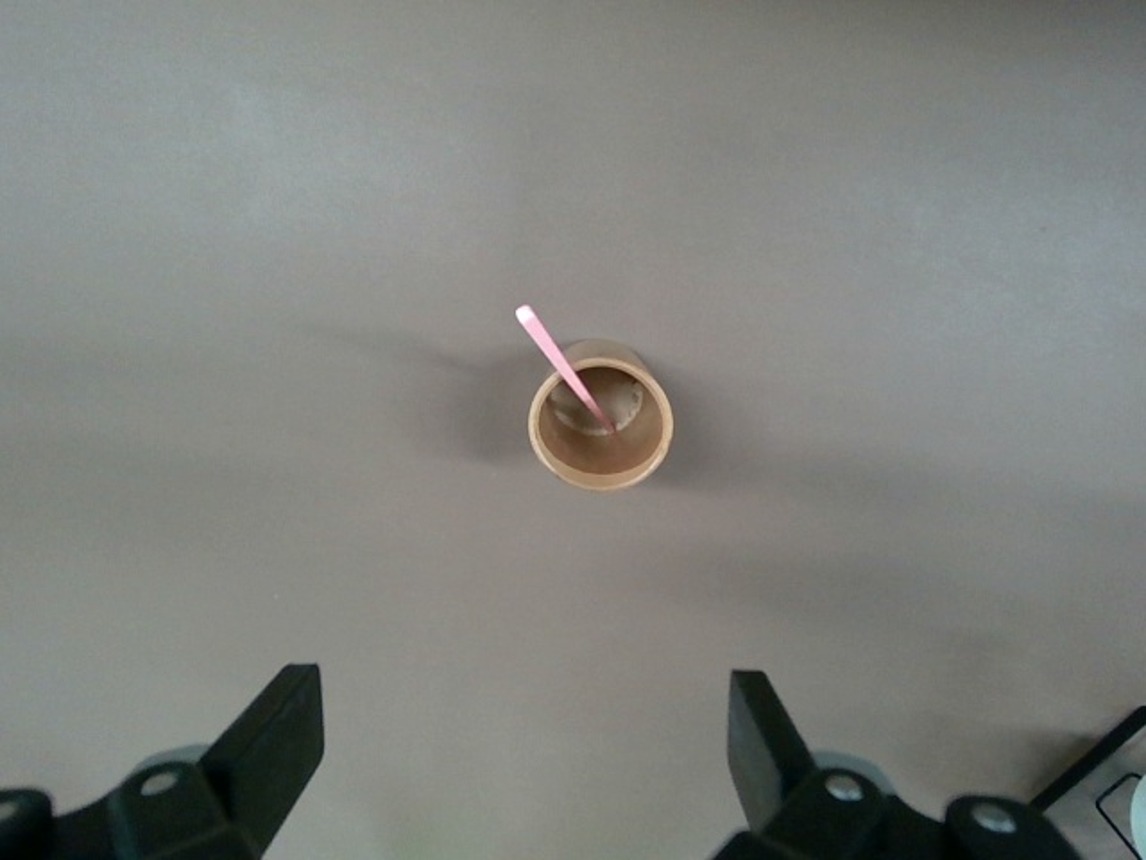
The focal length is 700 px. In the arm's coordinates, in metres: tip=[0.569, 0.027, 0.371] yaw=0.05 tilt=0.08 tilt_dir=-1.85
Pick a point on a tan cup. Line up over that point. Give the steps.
Tan cup: pixel (591, 457)
Where the gripper would land: (569, 423)
Gap right in the picture ≈ 0.015 m
Gap up in the picture ≈ -0.015 m
Picture right, in the arm's axes = (cos(yaw), sin(yaw)) = (cos(0.05), sin(0.05)) = (0.999, 0.050)
Picture up, in the arm's axes = (-sin(yaw), cos(yaw)) = (-0.050, 0.999)
Move = gap right · picture right + gap up · picture up = 0.015 · (0.999, 0.050) + (-0.015) · (-0.050, 0.999) = (0.016, -0.014) m
Goal = tip + move = (0.569, 0.027) + (0.016, -0.014) = (0.585, 0.013) m
Length of the move = √(0.016² + (-0.014)²) = 0.021 m
Lined up already (within 0.02 m)? 0.021 ≥ 0.02, so no
